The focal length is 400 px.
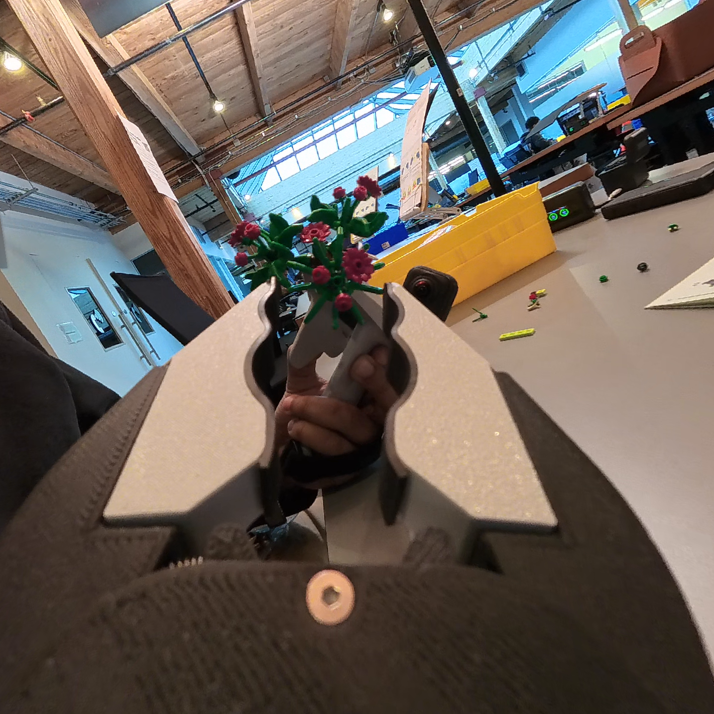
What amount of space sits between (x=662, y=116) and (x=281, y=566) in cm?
266.5

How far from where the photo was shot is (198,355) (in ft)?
0.308

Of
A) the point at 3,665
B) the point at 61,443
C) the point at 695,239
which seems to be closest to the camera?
the point at 3,665

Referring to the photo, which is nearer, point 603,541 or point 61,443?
point 603,541

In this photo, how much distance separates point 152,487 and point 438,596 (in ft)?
0.153

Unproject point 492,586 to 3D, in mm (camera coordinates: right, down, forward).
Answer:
(17, 29, 55)

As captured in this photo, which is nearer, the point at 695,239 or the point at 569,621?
the point at 569,621

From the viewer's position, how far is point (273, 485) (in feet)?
0.259

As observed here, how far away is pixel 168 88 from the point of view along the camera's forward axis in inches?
160.82

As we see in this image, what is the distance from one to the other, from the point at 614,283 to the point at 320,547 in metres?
0.348

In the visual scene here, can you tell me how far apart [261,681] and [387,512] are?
192 mm

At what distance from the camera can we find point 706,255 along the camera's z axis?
349mm

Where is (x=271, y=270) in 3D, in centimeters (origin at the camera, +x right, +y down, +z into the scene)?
(-4.1, -4.1, 18.2)

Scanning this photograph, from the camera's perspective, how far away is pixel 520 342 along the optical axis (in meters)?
0.374

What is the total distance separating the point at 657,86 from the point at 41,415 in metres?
2.629

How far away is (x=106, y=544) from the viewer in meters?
0.060

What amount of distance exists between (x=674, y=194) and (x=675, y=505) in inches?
20.41

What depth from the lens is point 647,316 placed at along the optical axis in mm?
305

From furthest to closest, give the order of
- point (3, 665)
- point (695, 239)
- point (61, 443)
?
point (695, 239) > point (61, 443) > point (3, 665)

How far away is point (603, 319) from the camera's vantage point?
1.095ft

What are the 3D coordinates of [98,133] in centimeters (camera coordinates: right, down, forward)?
(-121.2, -104.7, 170.4)

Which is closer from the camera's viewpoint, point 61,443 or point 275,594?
point 275,594

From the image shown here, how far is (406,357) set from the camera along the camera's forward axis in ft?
0.330
